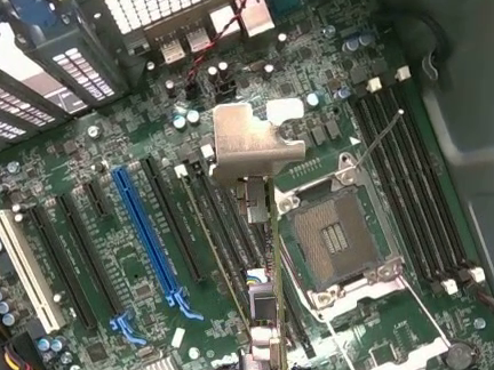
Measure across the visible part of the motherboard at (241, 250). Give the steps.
True span ≈ 30.6 cm
Opposite edges: (35, 343), (443, 160)
Span in pixels = √((443 − 35)² + (343 − 160)²) = 447 px
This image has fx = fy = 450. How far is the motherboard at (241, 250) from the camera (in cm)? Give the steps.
Depth = focal length × true span / span in pixels = 450 × 30.6 / 447 = 30.8 cm
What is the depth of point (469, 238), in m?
0.314
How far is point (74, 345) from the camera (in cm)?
30.9
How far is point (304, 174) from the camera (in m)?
0.305
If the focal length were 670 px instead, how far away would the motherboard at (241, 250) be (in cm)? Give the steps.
Depth = focal length × true span / span in pixels = 670 × 30.6 / 447 = 45.9 cm
